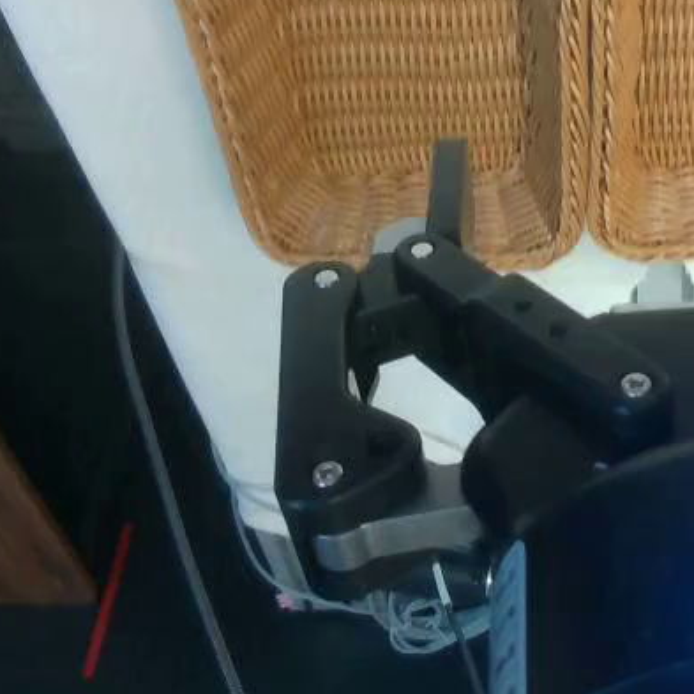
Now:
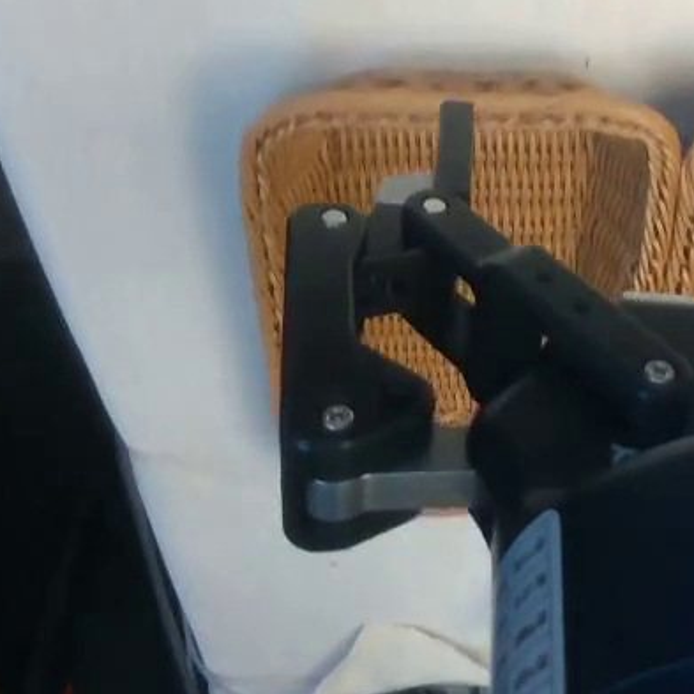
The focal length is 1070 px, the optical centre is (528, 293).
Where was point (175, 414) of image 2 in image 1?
[150, 196]
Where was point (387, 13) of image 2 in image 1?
out of view
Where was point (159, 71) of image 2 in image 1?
out of view
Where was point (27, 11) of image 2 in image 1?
out of view
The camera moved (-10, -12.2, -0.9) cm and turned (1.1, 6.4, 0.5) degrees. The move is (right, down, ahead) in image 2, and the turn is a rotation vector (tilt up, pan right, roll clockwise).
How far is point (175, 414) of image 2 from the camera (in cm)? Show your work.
Same point in image 1: (150, 196)
Lens distortion: small
Without the rotation = (150, 196) rotated by (-1.1, -6.4, -0.5) degrees = (9, 217)
Disparity in y = 217 − 414 = -197 px
Pixels from centre = 217 − 293 = -76 px
Depth = (focal length × move down − pixels from centre × move ahead) / disparity = (1070 × (-12.2) − (-76) × (-0.9)) / (-197) = (-13054 − 68.4) / (-197) = -13122.4 / (-197) = 66.6 cm
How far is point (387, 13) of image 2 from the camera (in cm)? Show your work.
Same point in image 1: out of view, so can't triangulate
Estimated depth ≈ 48.9 cm
